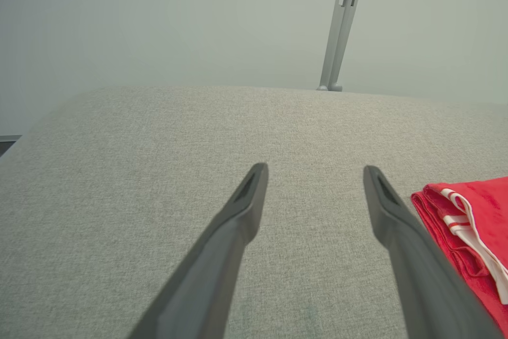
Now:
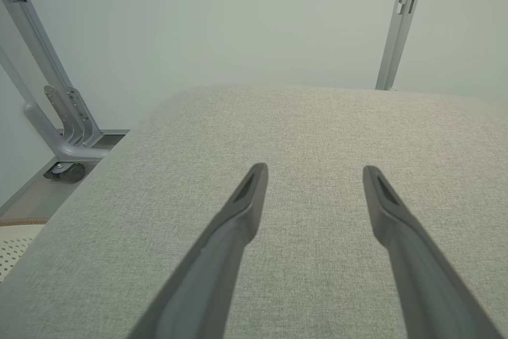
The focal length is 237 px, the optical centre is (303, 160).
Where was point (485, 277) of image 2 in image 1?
hidden
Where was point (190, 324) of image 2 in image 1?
on the gripper
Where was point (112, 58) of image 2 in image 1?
out of view
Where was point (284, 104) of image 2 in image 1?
[212, 112]
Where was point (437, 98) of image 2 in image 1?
[379, 101]
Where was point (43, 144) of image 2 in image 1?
out of view
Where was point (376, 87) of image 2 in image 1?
[320, 83]
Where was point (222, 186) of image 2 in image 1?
[120, 237]
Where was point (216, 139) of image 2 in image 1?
[117, 166]
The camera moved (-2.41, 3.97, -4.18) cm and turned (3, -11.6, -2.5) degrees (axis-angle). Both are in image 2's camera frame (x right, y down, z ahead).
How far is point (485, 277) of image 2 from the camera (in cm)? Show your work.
In image 1: hidden, so can't triangulate
Depth by eye ≈ 19.0 cm
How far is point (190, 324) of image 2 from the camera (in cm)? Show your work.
In image 1: it moves with the camera, so can't triangulate
Depth by eye ≈ 5.4 cm
